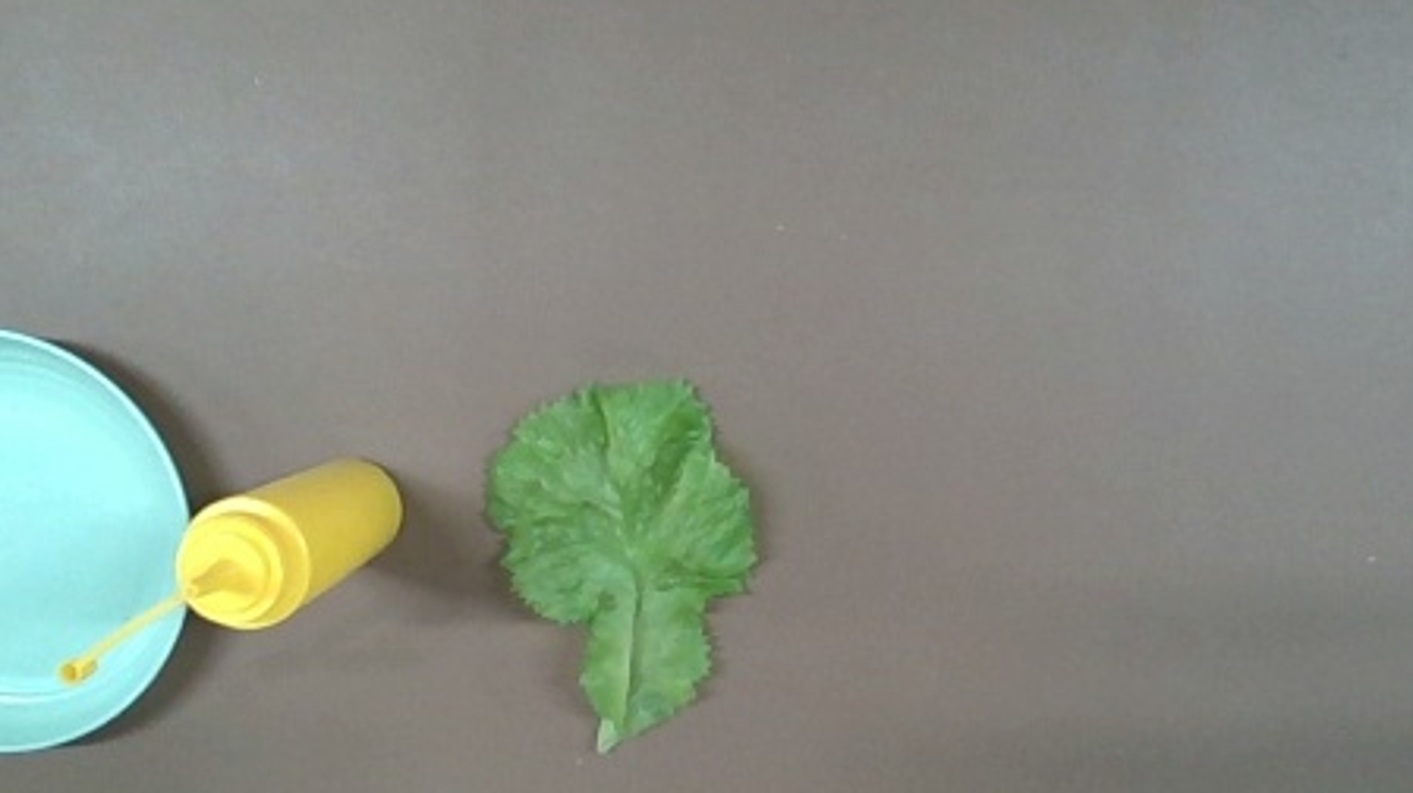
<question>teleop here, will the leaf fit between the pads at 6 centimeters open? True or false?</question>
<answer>false</answer>
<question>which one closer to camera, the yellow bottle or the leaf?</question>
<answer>the yellow bottle</answer>
